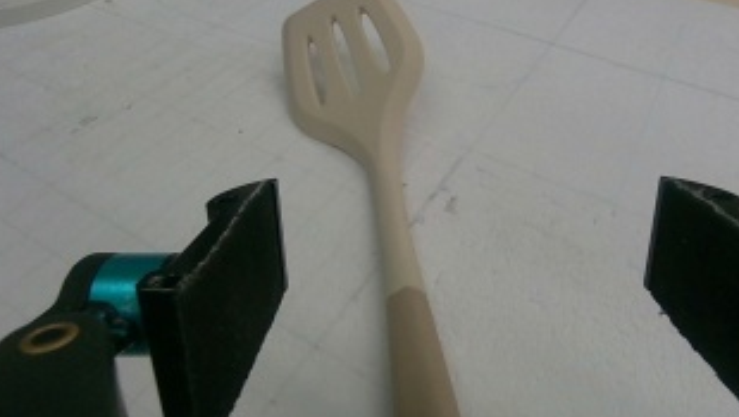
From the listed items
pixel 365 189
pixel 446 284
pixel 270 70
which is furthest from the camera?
pixel 270 70

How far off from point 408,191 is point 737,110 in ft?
0.66

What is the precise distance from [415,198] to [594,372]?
0.344ft

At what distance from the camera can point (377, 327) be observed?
0.20m

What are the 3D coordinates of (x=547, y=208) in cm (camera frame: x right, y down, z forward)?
(8.2, 0.0, 23.3)

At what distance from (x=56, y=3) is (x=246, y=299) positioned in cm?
37.6

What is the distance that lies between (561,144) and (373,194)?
104 millimetres

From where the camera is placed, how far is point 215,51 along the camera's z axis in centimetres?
33.1

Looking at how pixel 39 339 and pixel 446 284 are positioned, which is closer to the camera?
pixel 39 339

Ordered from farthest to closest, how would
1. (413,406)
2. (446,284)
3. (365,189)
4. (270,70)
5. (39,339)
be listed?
(270,70), (365,189), (446,284), (413,406), (39,339)

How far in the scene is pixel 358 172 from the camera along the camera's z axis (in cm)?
25.3

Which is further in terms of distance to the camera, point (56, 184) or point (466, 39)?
point (466, 39)

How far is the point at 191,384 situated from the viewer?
0.230ft

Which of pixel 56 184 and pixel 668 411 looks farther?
pixel 56 184

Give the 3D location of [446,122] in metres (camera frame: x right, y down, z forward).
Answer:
(0.042, -0.046, 0.276)

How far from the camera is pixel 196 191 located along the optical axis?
0.811 ft

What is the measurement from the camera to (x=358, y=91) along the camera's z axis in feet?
0.88

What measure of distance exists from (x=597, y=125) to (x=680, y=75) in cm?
8.3

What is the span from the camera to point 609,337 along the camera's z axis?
0.619 feet

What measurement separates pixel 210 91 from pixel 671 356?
263 mm

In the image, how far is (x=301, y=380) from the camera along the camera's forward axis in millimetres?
184

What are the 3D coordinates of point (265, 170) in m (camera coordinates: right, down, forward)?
(-0.049, -0.019, 0.256)

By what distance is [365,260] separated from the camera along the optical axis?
217mm
